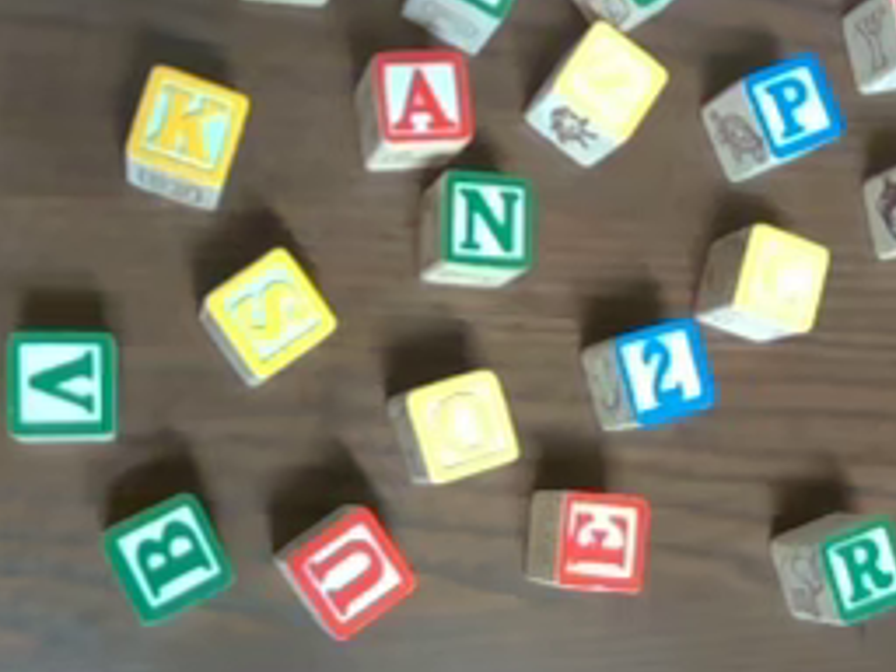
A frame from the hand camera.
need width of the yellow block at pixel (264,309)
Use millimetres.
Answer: 33
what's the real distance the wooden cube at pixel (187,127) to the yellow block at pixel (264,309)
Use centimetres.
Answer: 6
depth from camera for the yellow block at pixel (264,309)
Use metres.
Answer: 0.34
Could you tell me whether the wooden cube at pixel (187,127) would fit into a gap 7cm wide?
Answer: yes
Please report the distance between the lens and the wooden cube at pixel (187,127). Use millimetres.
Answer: 338
